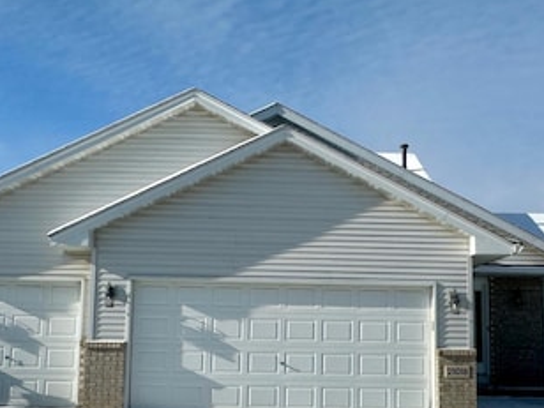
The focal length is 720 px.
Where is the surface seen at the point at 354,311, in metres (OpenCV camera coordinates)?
(1.42, 1.87, 12.29)

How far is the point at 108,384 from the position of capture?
1189cm

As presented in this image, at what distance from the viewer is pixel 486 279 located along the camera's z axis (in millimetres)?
16147

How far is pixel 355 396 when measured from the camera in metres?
12.1

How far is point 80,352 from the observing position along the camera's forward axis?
12853mm

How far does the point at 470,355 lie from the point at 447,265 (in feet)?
5.18

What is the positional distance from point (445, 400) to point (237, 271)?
415cm

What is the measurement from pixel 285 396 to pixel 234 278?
2181 mm

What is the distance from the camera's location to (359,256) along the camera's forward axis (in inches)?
485

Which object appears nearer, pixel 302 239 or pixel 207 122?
pixel 302 239

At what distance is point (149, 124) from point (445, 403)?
25.6 ft

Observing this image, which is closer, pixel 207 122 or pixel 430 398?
pixel 430 398

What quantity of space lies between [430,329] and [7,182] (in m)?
8.19

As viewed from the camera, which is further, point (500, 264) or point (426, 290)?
point (500, 264)

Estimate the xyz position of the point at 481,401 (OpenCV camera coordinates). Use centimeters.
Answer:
(417, 394, 1403)

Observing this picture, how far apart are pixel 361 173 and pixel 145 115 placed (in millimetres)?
4710

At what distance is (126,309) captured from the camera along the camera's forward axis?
39.7 feet

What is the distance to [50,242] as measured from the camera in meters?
13.1

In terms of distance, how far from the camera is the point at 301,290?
1229 centimetres

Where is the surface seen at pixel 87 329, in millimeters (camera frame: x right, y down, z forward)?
(-3103, 2122, 12115)

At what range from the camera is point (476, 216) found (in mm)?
14323
